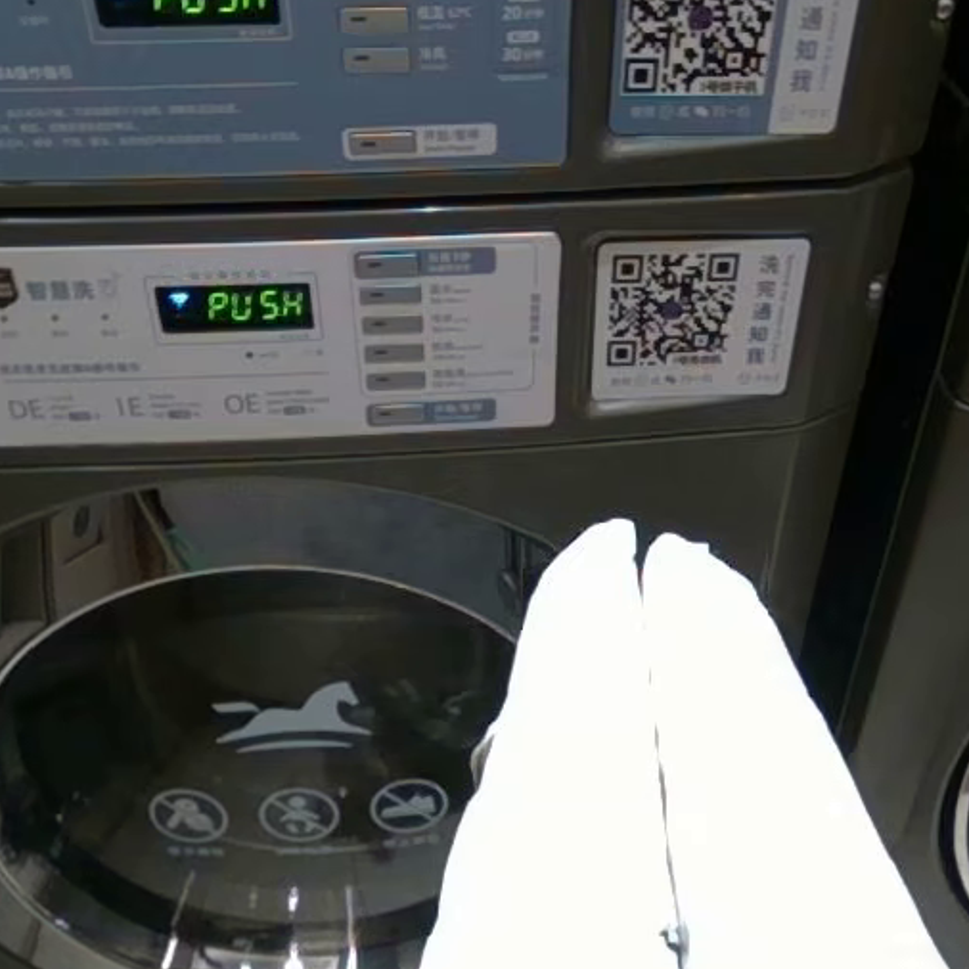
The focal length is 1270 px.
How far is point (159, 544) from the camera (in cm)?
68.3
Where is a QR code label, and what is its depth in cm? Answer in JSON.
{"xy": [705, 293], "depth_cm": 60.1}
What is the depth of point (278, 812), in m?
0.86
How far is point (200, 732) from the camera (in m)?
0.81
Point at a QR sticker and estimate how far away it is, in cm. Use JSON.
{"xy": [671, 39], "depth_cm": 51.5}
